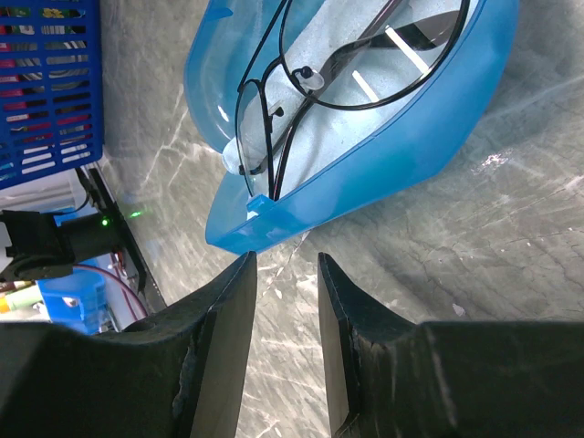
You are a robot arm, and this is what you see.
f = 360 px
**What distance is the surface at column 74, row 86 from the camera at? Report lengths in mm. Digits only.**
379

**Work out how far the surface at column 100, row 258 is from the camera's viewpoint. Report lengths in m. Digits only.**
0.631

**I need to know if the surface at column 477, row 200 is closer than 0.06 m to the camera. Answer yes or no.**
no

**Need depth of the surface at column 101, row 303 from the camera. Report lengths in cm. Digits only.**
81.4

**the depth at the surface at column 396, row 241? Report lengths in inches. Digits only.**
5.8

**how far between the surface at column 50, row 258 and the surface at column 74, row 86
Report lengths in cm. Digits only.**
21.6

